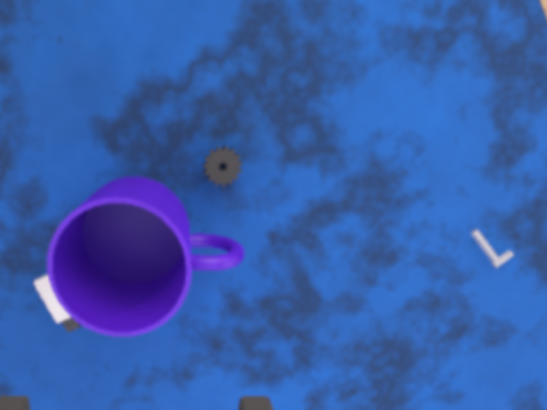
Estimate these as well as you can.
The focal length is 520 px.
**Verify: point (79, 287) has smaller depth from the camera than the gear @ (227, 170).**
Yes

**Is the gap between the camera and point (263, 374) smaller than 0.2 m?**
No

**Give me the direct distance from the gear @ (227, 170) to the mug @ (130, 257). (in m)**
0.10 m

**Find the depth of the plug @ (53, 305). (in m)**
0.39 m

